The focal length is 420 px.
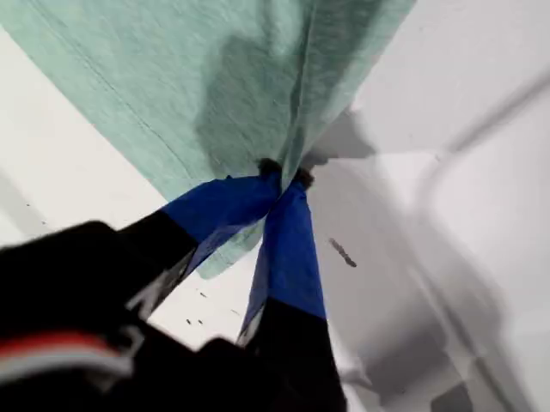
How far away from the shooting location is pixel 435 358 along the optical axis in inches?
7.11

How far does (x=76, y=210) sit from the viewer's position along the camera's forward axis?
23.5 centimetres

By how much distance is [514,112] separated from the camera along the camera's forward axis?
4.67 inches

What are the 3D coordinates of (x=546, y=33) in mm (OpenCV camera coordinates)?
(68, -43, 106)

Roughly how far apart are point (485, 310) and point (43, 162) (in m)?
0.22

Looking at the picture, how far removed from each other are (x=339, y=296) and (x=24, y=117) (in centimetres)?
17.8

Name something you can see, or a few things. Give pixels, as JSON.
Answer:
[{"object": "t-shirt", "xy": [215, 76]}]

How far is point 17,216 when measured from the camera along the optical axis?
0.26 metres

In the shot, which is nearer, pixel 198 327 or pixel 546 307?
pixel 546 307

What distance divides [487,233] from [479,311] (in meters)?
0.04

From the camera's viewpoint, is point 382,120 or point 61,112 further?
point 61,112

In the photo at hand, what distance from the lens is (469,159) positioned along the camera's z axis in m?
0.13

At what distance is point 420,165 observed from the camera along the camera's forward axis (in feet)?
0.46

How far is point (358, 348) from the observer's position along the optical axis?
197mm

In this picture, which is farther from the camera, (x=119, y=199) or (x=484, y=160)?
(x=119, y=199)

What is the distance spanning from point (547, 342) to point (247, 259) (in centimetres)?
12.0

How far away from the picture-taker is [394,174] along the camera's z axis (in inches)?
5.69

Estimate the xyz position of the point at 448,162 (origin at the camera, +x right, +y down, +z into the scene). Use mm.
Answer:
(56, -14, 134)
